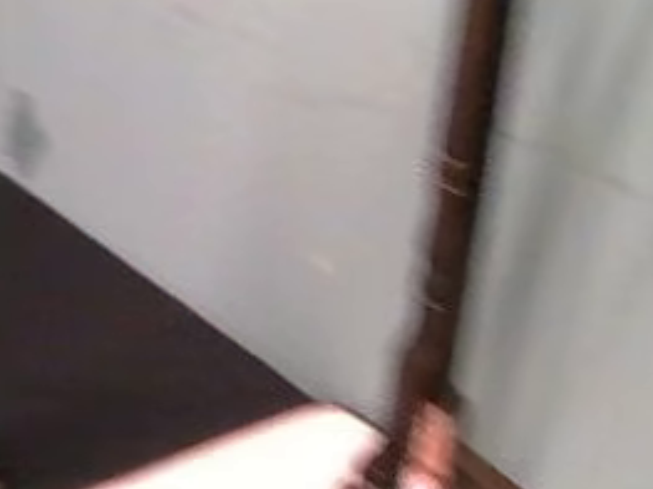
Relative to the camera, is the point at [373, 296] farther off than the point at [157, 122]?
=> No.
depth check: the point at [517, 418] vs the point at [145, 470], which is farther
Tell me briefly.
=> Probably the point at [517, 418].
distance from camera to the point at [199, 445]? Roughly is fine. Tell me briefly.
=> 0.51 m from the camera.
What distance is there between the point at [517, 418] and the point at [644, 43]? Roughly is fine. Answer in a sentence.
=> They're about 0.25 m apart.
Ranking the point at [289, 155] and the point at [644, 43] by distance from the camera, which comes out farther? Tell me briefly.
=> Probably the point at [289, 155].
How far apart, point to point, are the point at [373, 296] and the point at [289, 155]? Roughly is fine. Answer in a sentence.
=> It's about 0.11 m.
Could you tell me how far apart the point at [157, 122] and the point at [199, 445] really are? Roughly is fine. Tell me briefly.
=> Around 0.34 m.
